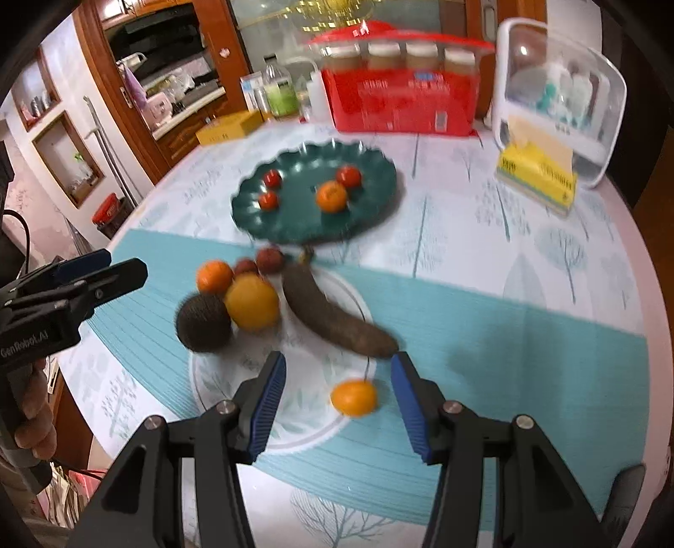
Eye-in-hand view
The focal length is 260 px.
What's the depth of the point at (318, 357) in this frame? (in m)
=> roughly 0.233 m
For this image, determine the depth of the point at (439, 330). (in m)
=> roughly 0.227 m
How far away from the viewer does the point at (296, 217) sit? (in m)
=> roughly 0.331 m
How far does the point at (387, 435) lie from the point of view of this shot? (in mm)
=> roughly 187 mm
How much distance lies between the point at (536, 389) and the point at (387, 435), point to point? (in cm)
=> roughly 14.8 cm
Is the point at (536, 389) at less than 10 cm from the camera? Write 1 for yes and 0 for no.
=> 0
